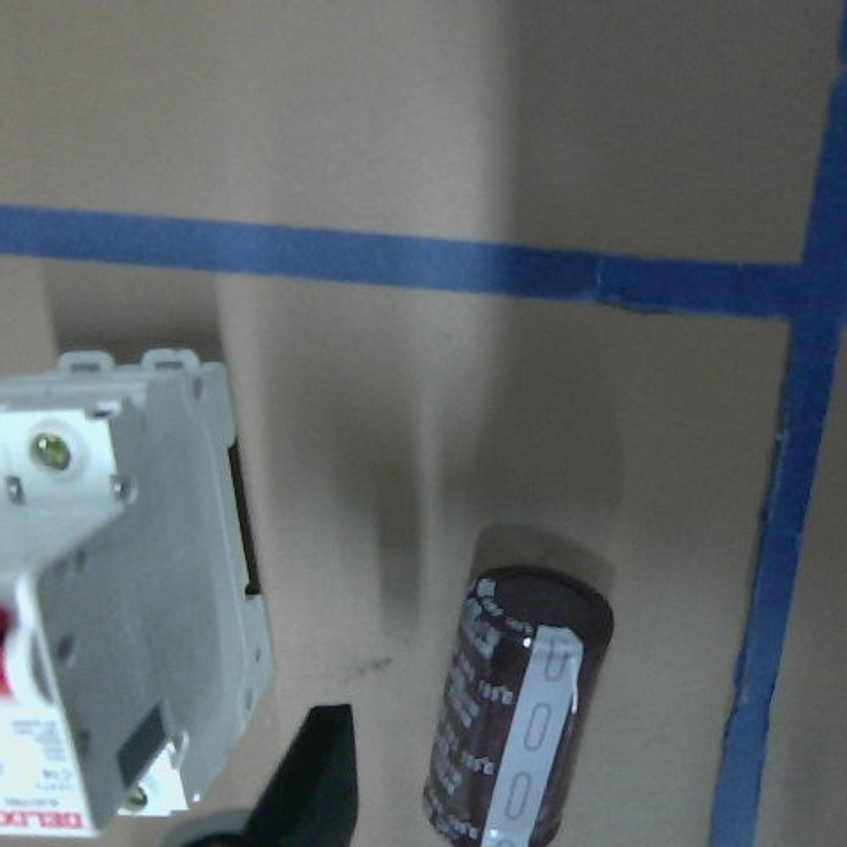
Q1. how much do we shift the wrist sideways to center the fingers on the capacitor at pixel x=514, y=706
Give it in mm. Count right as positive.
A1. -16

